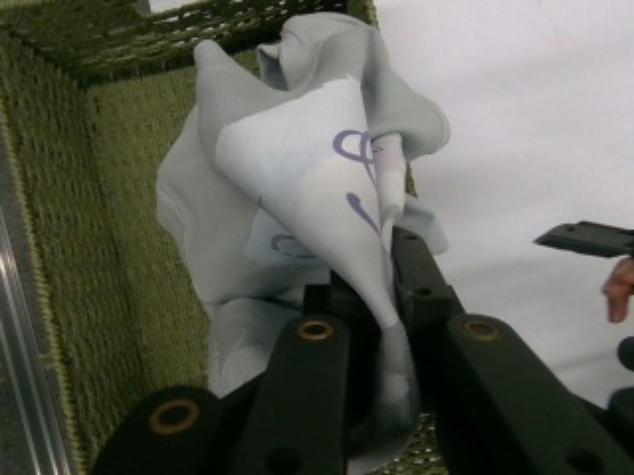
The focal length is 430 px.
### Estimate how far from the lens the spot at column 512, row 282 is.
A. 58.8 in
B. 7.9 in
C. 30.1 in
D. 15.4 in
D.

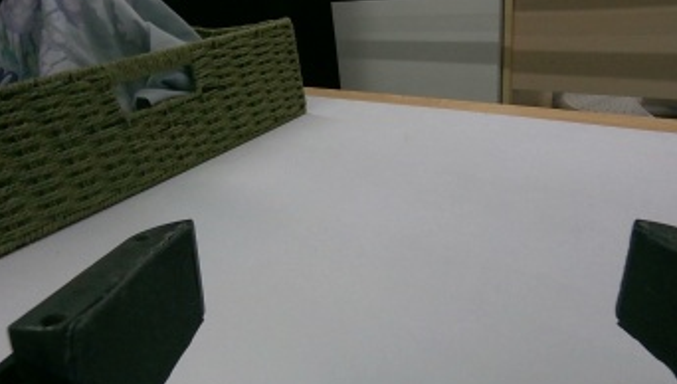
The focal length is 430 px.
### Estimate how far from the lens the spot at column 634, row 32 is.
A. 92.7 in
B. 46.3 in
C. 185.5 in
B.

